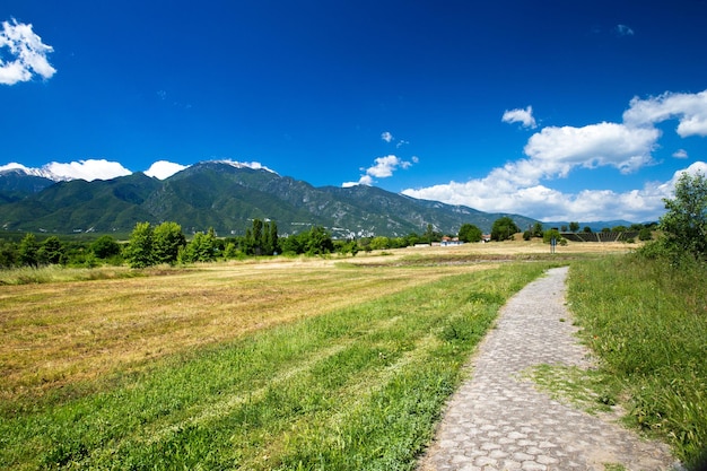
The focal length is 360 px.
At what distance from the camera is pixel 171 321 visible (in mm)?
17297

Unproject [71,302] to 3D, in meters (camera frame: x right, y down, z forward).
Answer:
(-17.68, 4.18, 22.78)

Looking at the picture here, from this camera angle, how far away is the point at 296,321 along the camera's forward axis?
16.6 m

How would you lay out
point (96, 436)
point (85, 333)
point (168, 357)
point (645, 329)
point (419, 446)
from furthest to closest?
point (85, 333) → point (168, 357) → point (645, 329) → point (96, 436) → point (419, 446)

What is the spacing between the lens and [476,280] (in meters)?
31.1

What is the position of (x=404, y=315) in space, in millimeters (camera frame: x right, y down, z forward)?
(2315, 3612, 16359)

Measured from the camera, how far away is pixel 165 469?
5.12 metres

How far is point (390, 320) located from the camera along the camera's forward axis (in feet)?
51.2

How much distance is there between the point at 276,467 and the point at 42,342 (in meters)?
13.2

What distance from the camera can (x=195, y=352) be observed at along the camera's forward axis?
1173 centimetres

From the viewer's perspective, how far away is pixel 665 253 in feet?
70.8

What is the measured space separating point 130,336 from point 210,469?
11664 mm

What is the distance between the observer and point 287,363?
10.2 metres

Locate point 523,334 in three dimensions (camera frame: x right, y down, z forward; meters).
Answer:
(5.63, 3.29, 12.02)

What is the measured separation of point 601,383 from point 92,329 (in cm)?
1819

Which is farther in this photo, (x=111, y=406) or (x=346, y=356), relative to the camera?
(x=346, y=356)

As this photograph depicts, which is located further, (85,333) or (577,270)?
(577,270)

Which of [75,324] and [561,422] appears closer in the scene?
[561,422]

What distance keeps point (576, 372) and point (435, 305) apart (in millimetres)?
10626

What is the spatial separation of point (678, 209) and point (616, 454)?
76.4 feet

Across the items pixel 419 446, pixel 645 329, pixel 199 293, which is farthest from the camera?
pixel 199 293

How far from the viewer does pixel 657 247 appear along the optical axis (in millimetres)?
23109

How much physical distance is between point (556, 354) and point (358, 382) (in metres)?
5.40
